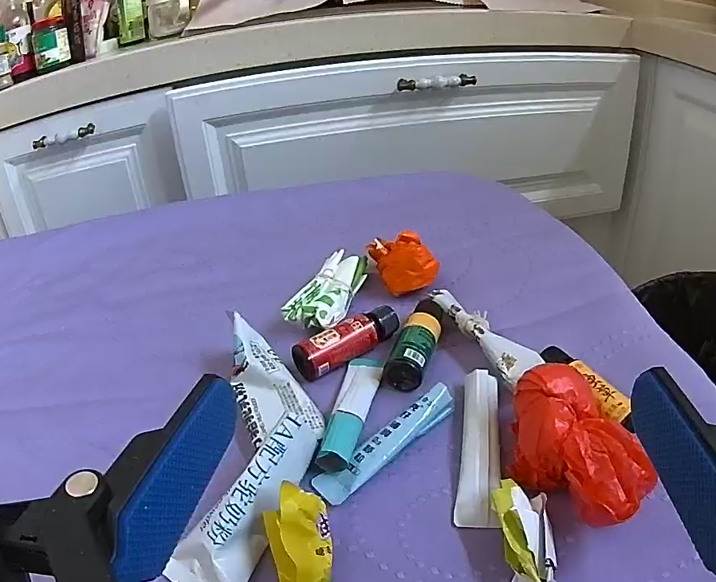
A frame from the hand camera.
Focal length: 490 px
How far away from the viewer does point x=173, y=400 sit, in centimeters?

29.2 cm

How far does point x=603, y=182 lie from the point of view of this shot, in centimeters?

82.0 cm

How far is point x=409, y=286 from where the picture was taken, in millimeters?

346 mm

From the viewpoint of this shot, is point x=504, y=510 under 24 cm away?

yes

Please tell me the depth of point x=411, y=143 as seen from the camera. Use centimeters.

72.2 cm

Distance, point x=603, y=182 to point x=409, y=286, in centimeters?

66.6 cm

